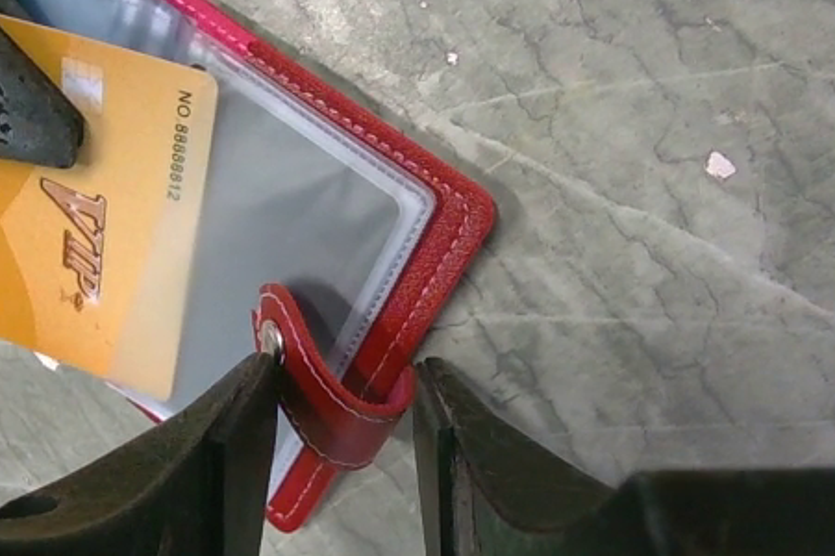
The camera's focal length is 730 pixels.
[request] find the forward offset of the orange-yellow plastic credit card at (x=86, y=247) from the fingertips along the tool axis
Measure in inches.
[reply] 1.2
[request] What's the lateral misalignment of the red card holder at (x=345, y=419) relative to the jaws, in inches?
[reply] left 0.1
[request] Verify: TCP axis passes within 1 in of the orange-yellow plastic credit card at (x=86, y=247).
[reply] no
